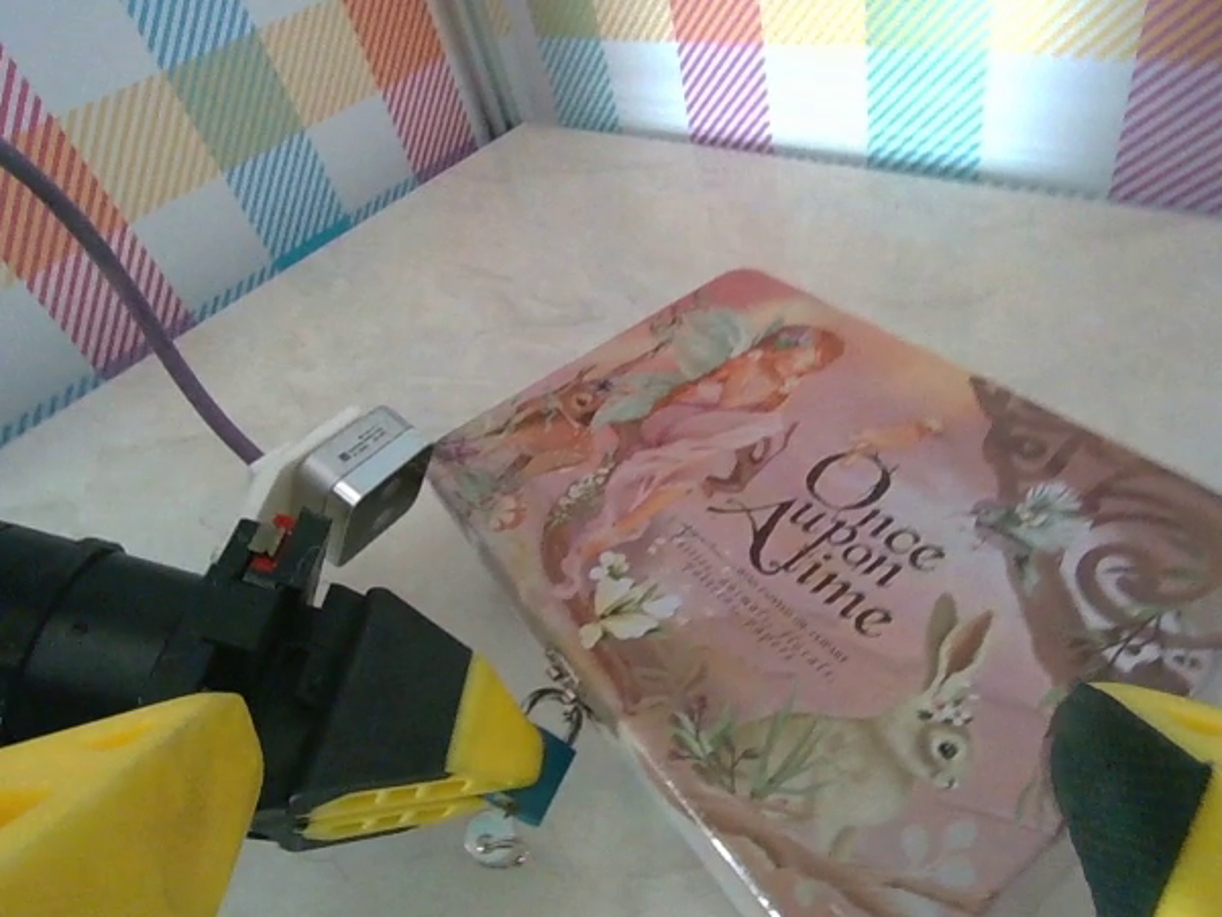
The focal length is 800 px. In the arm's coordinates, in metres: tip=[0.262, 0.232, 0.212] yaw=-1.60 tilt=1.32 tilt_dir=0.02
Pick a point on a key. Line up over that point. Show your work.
Key: pixel (495, 836)
Going straight down, the gripper lands: below the image
Error right in the image ~ -0.097 m
Error up in the image ~ 0.076 m
Image right, in the arm's axes = (cos(yaw), sin(yaw)) = (cos(-1.60), sin(-1.60)) = (-0.029, -1.000)
Image up, in the arm's axes = (-sin(yaw), cos(yaw)) = (1.000, -0.029)
Move = error right * image right + error up * image up = -0.097 * (-0.029, -1.000) + 0.076 * (1.000, -0.029) = (0.079, 0.095) m
Target = tip + move = (0.262, 0.232) + (0.079, 0.095) = (0.341, 0.327) m
Length of the move = sqrt(0.079**2 + 0.095**2) = 0.124 m
Lined up before the move (within 0.02 m)? 0.124 >= 0.02, so no
